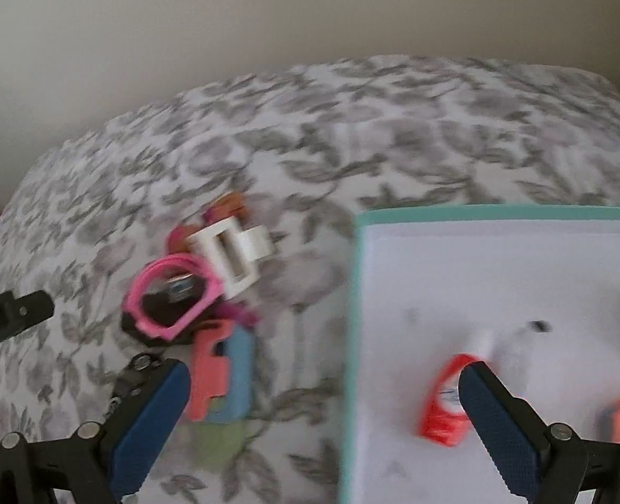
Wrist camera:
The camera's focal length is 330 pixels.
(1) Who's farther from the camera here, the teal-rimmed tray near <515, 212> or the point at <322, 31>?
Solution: the point at <322, 31>
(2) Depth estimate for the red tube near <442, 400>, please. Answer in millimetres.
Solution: 147 millimetres
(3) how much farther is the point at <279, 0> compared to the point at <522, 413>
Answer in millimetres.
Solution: 305 millimetres
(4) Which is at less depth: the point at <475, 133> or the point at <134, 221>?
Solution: the point at <475, 133>
